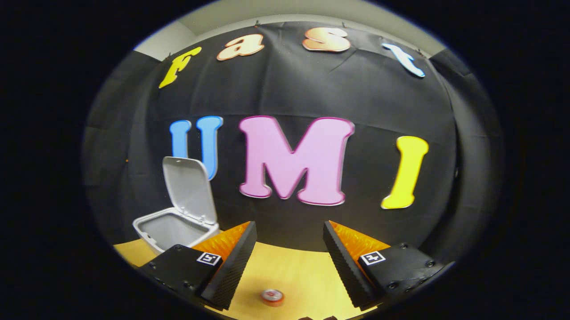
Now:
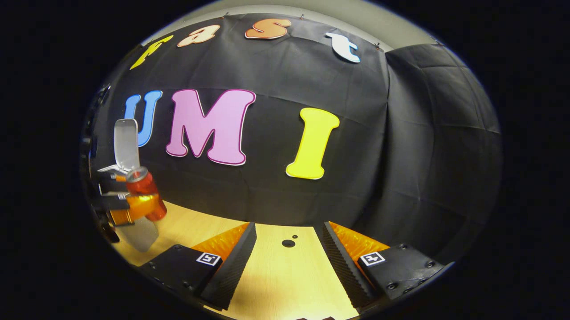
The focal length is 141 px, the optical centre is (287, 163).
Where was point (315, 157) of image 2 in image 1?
[408, 186]
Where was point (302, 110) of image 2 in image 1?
[398, 139]
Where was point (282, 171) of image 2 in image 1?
[378, 205]
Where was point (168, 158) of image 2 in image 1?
[244, 198]
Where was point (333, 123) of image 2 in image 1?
[423, 149]
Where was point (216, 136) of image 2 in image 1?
[309, 175]
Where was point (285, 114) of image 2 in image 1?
[382, 145]
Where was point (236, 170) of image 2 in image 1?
[331, 209]
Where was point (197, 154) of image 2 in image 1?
[284, 196]
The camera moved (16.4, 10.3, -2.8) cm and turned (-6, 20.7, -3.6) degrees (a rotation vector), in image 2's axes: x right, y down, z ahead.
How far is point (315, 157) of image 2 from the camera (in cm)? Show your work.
Match in image 1: (408, 186)
Lens distortion: too large to triangulate
Depth: about 53.0 cm
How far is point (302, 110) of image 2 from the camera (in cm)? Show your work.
Match in image 1: (398, 139)
Lens distortion: too large to triangulate
Depth: about 46.2 cm
